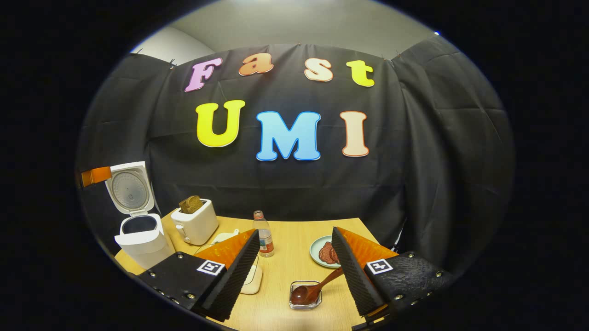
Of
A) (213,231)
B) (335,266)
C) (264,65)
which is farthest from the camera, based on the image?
(264,65)

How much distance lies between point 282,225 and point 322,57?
1.241 m

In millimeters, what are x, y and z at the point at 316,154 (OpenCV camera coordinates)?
(115, -85, 798)

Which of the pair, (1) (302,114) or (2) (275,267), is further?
(1) (302,114)

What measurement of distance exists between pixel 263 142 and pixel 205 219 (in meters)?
0.530

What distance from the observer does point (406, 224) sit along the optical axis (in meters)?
0.688

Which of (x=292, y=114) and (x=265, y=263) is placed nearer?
(x=265, y=263)

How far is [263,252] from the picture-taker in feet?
1.462

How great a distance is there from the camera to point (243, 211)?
2.713ft

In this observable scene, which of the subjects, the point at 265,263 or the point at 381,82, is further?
the point at 381,82

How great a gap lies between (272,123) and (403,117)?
2.883ft

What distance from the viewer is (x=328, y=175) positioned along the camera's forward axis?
0.807 m

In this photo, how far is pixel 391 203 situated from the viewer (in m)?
0.788

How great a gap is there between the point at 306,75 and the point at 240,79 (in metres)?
0.420

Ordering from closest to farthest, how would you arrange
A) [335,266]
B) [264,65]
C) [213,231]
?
1. [335,266]
2. [213,231]
3. [264,65]

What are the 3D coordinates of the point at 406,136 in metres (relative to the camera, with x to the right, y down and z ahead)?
(0.740, -0.238, 0.776)

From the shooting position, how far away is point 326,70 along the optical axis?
0.768 metres

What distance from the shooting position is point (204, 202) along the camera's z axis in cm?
58.3

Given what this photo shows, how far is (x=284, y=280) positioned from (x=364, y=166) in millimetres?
755

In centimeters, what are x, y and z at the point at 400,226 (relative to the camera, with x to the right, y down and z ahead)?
(73.2, 46.5, 77.0)

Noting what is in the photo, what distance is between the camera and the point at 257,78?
2.445ft

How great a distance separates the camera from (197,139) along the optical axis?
2.458 feet

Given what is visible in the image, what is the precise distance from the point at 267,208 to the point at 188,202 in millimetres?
457
